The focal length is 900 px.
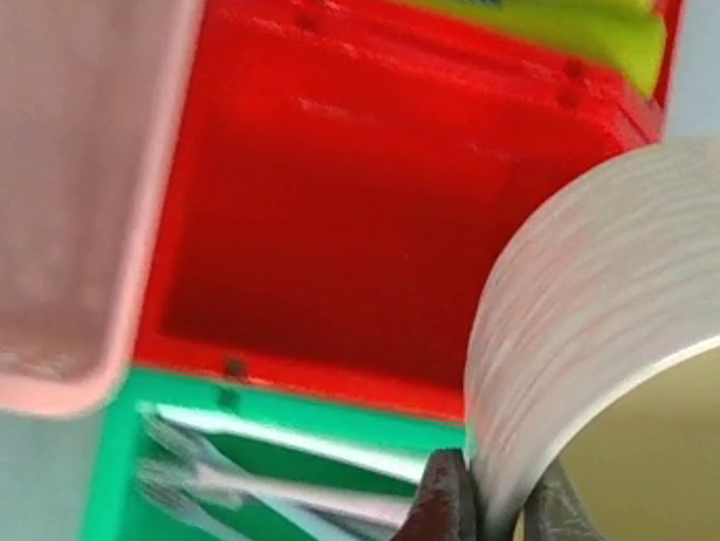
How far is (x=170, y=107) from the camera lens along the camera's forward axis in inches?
11.32

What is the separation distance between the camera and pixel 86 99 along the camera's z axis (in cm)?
36.5

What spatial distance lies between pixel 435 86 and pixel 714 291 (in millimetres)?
215

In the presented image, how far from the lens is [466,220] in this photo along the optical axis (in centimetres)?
37.9

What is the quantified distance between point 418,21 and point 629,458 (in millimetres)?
178

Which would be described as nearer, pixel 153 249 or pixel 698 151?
pixel 698 151

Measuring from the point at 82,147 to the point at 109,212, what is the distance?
0.026 m

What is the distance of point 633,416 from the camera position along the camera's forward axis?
0.571 ft

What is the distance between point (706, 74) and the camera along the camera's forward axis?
39.6 centimetres

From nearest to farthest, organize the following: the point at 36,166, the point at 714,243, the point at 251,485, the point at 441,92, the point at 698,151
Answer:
the point at 714,243, the point at 698,151, the point at 441,92, the point at 251,485, the point at 36,166

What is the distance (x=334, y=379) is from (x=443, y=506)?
18.1 centimetres

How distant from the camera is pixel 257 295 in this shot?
36.7cm

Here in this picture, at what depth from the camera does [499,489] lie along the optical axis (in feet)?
0.373

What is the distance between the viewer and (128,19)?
14.48 inches

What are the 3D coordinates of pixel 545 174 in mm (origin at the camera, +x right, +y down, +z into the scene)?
(80, -41, 381)

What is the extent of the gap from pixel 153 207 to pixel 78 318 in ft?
0.306

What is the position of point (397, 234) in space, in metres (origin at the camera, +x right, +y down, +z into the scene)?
(0.017, -0.014, 0.375)

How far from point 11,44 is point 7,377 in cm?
14.2

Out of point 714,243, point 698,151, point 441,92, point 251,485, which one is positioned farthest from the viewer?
point 251,485

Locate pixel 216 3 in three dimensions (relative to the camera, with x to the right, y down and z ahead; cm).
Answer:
(-4.2, -8.0, 29.5)

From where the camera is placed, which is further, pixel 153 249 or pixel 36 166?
pixel 36 166

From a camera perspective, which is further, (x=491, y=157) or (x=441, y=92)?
(x=491, y=157)

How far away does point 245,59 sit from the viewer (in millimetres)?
332
